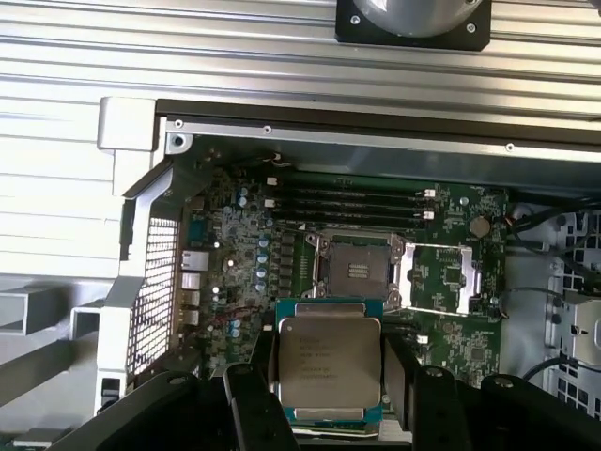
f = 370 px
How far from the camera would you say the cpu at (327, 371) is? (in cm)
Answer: 15.5 centimetres or so.
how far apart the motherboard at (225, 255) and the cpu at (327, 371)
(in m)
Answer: The distance is about 0.218 metres.
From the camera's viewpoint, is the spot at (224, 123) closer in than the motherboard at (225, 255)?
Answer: yes
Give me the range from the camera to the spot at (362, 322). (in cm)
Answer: Maybe 15.6 centimetres.
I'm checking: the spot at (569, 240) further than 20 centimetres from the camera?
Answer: yes
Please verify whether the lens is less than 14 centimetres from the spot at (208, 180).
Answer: no
